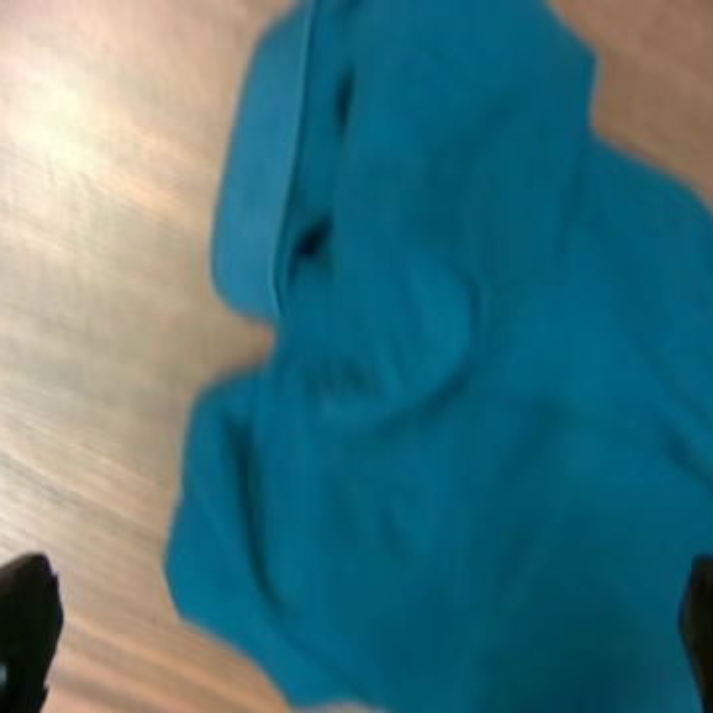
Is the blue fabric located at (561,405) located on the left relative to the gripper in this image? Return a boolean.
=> False
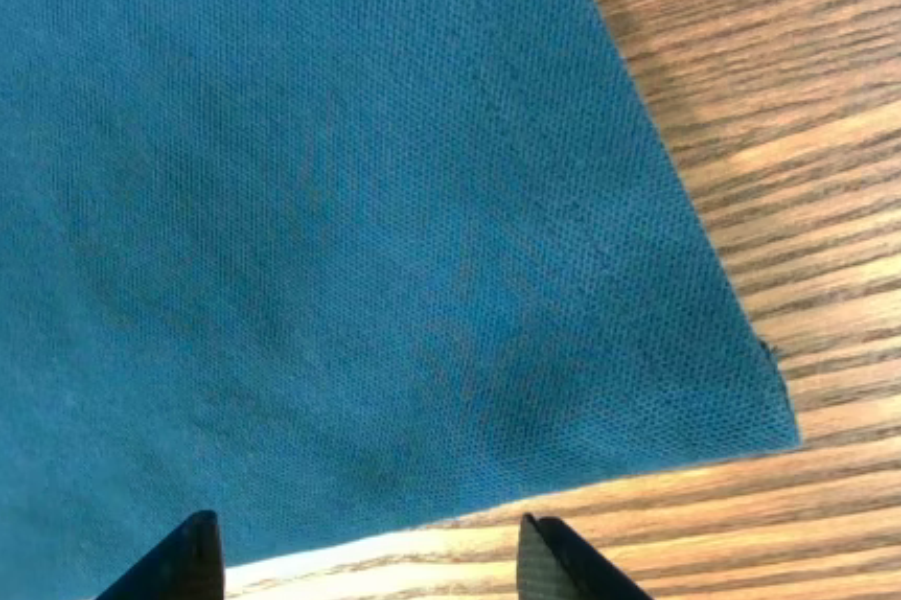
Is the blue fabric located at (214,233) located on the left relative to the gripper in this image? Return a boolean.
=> True
